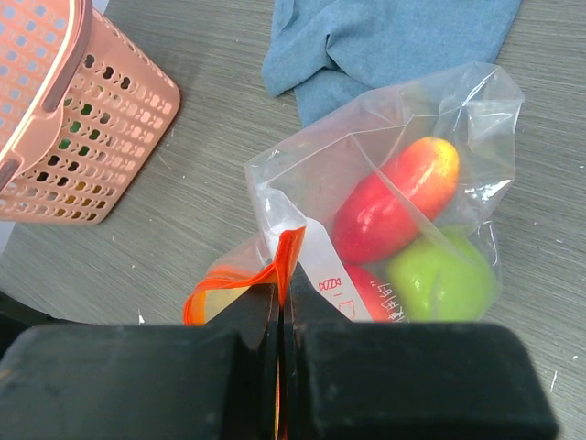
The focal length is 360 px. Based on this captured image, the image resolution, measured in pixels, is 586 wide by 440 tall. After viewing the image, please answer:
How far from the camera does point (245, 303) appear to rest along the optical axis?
9.6 cm

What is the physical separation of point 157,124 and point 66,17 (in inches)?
6.95

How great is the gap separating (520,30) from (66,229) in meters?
0.612

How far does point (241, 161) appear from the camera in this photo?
0.426m

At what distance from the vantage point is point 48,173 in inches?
15.20

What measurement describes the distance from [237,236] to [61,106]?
21.4 cm

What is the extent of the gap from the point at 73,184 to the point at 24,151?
81mm

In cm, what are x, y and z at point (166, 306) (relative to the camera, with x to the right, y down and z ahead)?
(-14.9, 10.1, 43.9)

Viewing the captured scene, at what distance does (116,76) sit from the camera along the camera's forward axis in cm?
37.4

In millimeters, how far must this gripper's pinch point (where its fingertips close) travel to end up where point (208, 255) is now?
292

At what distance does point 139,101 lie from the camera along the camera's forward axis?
413 mm

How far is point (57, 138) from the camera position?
1.182 feet

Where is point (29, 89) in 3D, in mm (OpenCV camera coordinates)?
(-347, -181, 477)

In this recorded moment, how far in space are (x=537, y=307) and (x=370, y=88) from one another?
24.0 cm

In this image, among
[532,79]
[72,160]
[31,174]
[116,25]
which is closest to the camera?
[532,79]

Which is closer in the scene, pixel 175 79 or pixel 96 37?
pixel 96 37

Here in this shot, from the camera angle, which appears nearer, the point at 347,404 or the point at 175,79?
the point at 347,404

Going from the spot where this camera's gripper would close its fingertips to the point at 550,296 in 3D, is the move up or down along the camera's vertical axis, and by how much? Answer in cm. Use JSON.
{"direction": "down", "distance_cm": 4.1}

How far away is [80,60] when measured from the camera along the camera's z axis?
327mm

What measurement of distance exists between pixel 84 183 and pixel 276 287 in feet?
1.342

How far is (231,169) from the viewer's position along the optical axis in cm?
43.0

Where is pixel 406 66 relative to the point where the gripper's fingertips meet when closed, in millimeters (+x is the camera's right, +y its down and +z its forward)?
(113, -165, 185)

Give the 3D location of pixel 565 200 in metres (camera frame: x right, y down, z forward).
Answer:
(0.229, -0.020, 0.294)

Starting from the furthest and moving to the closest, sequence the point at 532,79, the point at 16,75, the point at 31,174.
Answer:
the point at 16,75 > the point at 31,174 > the point at 532,79

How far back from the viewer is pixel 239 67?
1.470 feet

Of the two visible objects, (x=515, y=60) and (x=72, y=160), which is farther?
(x=72, y=160)

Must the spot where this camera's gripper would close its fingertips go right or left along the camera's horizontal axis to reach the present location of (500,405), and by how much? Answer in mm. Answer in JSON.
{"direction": "right", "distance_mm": 20}
